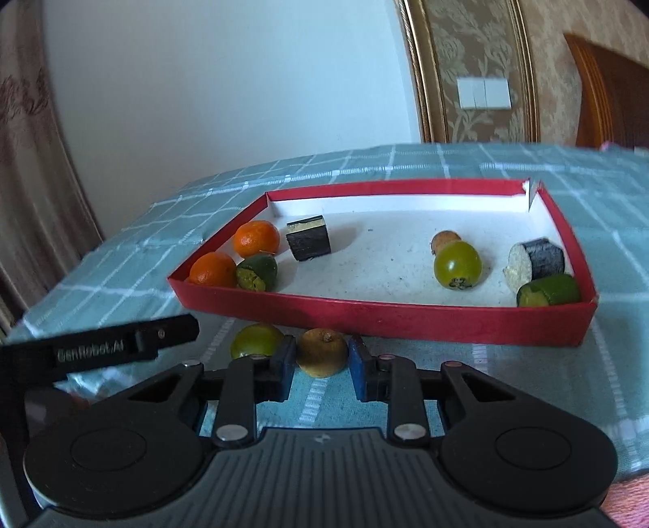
how far away is the small yellow-brown fruit at pixel [323, 352] from the camera in this shot
I need it in cm. Reply in plain English.
It's 13.5 centimeters away.
Identify whichever of the red tray at pixel [381, 319] and the point at [135, 106] lies farther from the camera. Reply in plain English.
The point at [135, 106] is farther.
Okay, how far behind the green round fruit at pixel [457, 266] does the point at [543, 187] sit? I need it in cm. Reply in plain English.
About 4.5 centimeters.
